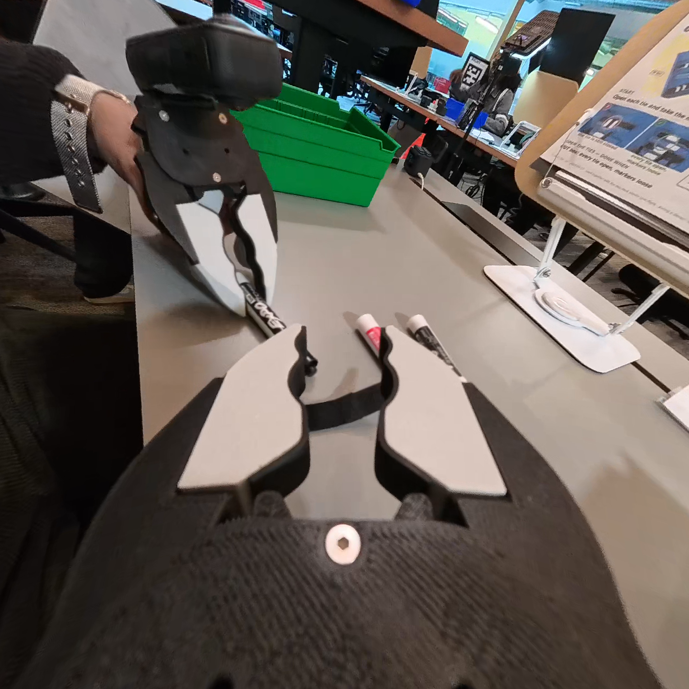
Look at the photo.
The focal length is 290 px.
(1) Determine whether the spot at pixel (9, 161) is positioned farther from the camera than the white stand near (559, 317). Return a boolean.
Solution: False
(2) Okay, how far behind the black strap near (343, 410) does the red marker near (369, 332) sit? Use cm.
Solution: 5.9
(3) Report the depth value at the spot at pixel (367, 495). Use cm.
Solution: 18.5
